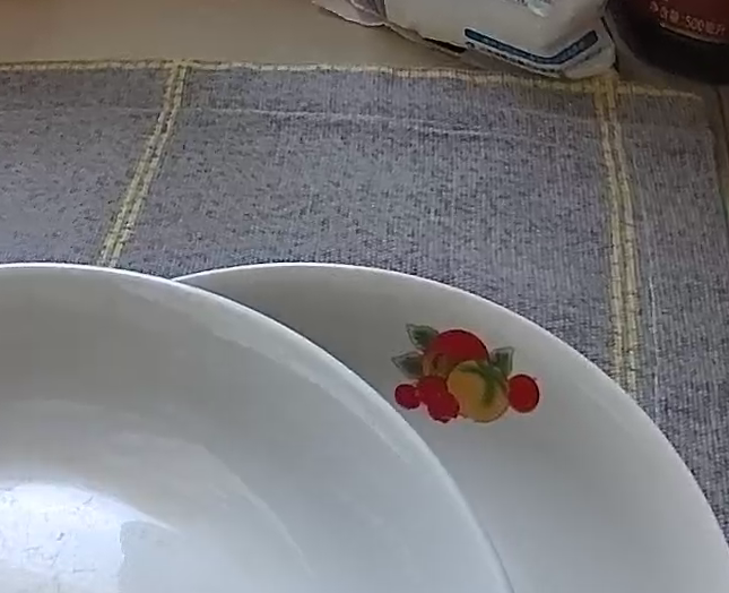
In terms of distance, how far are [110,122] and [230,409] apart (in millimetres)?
171

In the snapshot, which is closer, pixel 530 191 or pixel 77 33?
pixel 530 191

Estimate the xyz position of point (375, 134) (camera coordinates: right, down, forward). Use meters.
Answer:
(0.004, -0.051, 0.260)

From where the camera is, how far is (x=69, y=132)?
0.914 feet

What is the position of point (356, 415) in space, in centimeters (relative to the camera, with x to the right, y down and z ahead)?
(-0.1, 1.9, 13.1)

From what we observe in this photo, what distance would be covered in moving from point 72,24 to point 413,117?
15.5 centimetres

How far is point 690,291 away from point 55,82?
23.0 centimetres

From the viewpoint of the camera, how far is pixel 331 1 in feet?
1.011

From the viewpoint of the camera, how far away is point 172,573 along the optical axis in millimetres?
136

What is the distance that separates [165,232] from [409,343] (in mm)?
101

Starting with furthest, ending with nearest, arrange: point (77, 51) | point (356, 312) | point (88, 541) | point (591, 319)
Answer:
point (77, 51), point (591, 319), point (356, 312), point (88, 541)

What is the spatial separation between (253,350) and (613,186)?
0.144 meters

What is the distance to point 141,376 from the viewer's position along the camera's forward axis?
0.144 m

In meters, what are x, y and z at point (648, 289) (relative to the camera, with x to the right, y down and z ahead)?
(0.077, -0.004, 0.218)

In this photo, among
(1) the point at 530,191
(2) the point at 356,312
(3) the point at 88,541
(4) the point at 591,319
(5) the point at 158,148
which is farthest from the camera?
(5) the point at 158,148

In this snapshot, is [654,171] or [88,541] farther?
[654,171]

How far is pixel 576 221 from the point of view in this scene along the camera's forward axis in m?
0.234

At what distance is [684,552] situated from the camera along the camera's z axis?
0.134 meters

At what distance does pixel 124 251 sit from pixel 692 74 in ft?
0.639

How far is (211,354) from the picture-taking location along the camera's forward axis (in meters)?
0.140

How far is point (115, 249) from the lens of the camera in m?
0.242

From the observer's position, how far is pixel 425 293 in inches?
6.82

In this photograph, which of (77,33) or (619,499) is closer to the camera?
(619,499)
